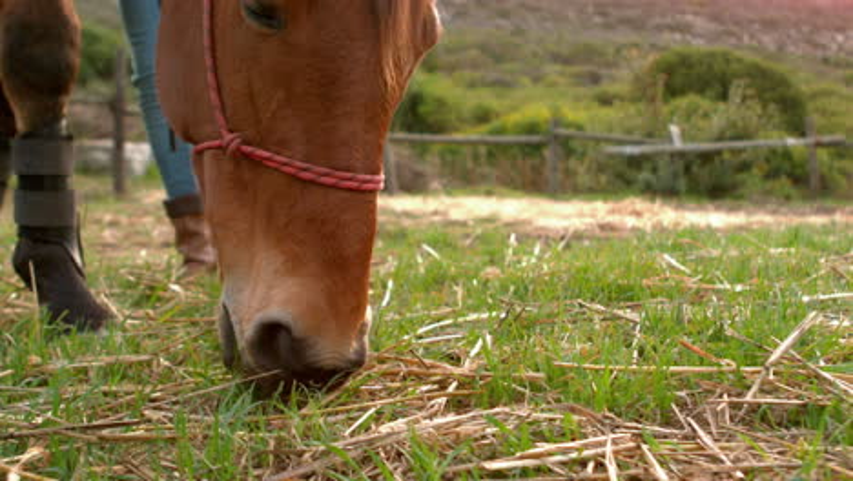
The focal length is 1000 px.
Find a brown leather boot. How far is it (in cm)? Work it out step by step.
Pixel: (192, 235)
Edges: (181, 197), (201, 272)
Size in the image = sqrt((201 - 181)^2 + (272 - 197)^2) = 78 px
Real size ≈ 25.9 cm
Depth = focal length * real size / size in the image = 1000 * 25.9 / 78 = 332.1 cm
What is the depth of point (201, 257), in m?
3.346
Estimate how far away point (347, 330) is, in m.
2.362
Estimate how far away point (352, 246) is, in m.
2.371
